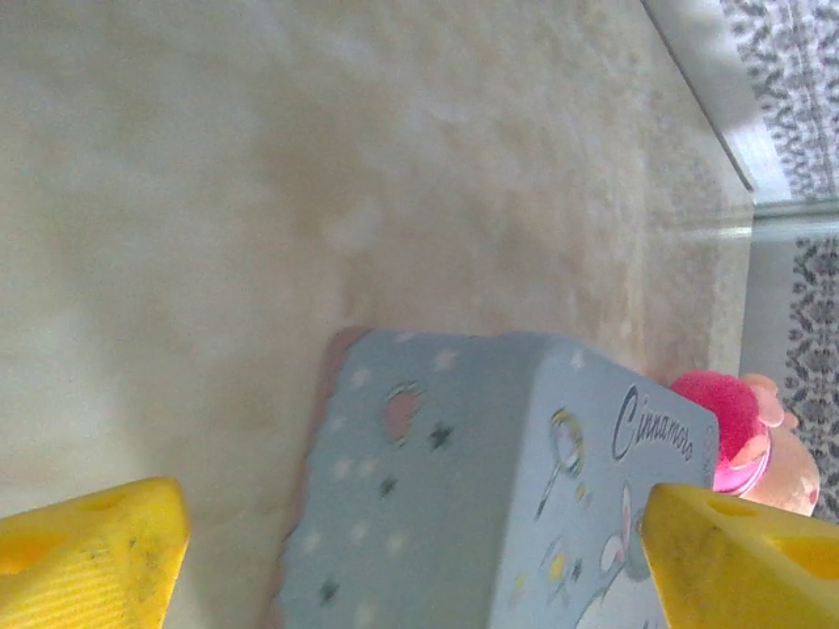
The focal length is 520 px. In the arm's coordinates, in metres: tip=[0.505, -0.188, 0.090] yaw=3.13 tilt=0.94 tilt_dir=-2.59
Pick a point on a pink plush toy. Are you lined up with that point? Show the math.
Pink plush toy: pixel (764, 465)
Spot straight below the gripper: (219, 440)
Error right in the image ≈ 0.369 m
Error up in the image ≈ -0.072 m
Image right, in the arm's axes = (cos(yaw), sin(yaw)) = (cos(3.13), sin(3.13)) = (-1.000, 0.012)
Image up, in the arm's axes = (-sin(yaw), cos(yaw)) = (-0.012, -1.000)
Move = error right · image right + error up · image up = 0.369 · (-1.000, 0.012) + (-0.072) · (-0.012, -1.000) = (-0.368, 0.076) m
New position = tip + move = (0.505, -0.188) + (-0.368, 0.076) = (0.137, -0.112) m
Length of the move = √((-0.368)² + 0.076²) = 0.376 m
Lined up (within 0.02 m)? 0.376 ≥ 0.02, so no
